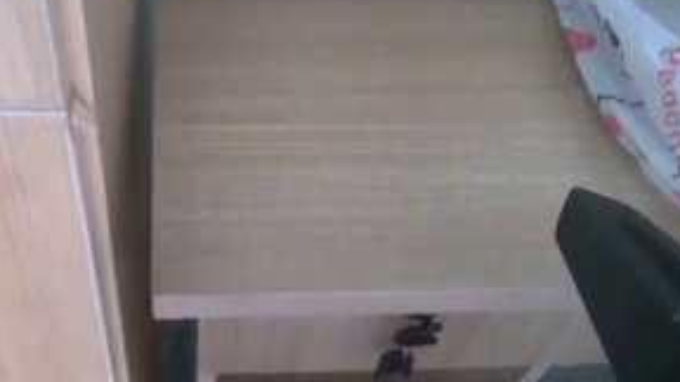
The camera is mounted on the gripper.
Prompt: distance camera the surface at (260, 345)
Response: 54.0 cm from the camera.

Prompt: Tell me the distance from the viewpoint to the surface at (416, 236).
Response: About 51.0 cm.

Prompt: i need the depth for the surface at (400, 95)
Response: The surface at (400, 95) sits about 58.5 cm away.

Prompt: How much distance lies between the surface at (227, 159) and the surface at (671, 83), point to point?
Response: Roughly 26.9 cm in a straight line.

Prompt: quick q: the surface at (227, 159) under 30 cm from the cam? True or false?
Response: false

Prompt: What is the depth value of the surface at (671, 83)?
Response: 52.2 cm from the camera.

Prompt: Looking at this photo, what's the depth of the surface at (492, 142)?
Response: The depth is 57.1 cm.

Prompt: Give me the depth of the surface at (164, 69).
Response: Looks like 56.3 cm.

